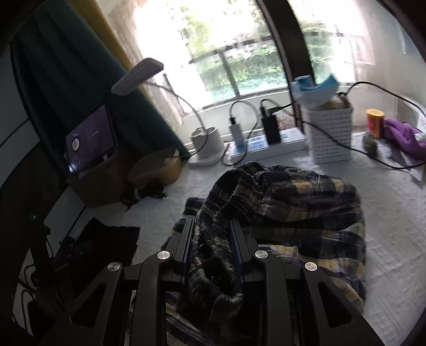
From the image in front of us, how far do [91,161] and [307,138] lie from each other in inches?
23.49

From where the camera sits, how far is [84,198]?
486 millimetres

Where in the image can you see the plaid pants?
(293, 202)

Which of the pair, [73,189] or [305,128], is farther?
[73,189]

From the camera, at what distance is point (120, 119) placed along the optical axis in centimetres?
41.8

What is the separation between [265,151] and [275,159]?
0.098 ft

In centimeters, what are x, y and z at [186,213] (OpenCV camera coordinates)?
(-4.7, 6.1, 31.5)

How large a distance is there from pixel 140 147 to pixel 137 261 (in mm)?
341

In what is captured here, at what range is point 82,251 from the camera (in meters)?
0.226

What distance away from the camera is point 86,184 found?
1.413ft

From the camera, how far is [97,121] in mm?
400

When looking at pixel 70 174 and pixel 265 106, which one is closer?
pixel 265 106

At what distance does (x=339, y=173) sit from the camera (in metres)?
0.240

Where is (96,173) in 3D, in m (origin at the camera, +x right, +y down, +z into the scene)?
(-0.330, -0.027, 0.393)

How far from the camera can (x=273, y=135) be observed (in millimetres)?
332

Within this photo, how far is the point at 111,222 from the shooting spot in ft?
1.340

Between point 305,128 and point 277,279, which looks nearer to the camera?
point 277,279

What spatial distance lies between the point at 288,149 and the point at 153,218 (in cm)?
34.7
